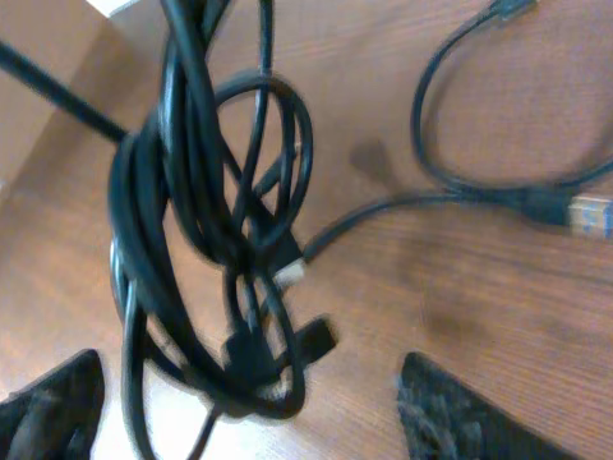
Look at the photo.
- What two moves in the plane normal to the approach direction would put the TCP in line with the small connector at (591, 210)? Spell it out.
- one hundred forty-five millimetres right; five millimetres up
